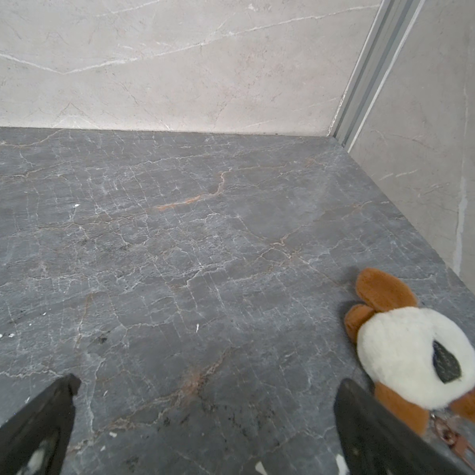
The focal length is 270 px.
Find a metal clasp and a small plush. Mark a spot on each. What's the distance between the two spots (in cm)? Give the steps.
Metal clasp: pixel (447, 434), depth ~ 17.2 cm
Small plush: pixel (416, 352), depth ~ 16.9 cm
Gap across the image ~ 5.6 cm
Depth gap = 17.2 - 16.9 = 0.3 cm
Straight-line distance = sqrt(gap across the image**2 + depth gap**2) = sqrt(5.6**2 + 0.3**2) = 5.6 cm
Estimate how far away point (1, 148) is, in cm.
33.8
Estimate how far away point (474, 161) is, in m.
0.313
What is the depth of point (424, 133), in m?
0.368
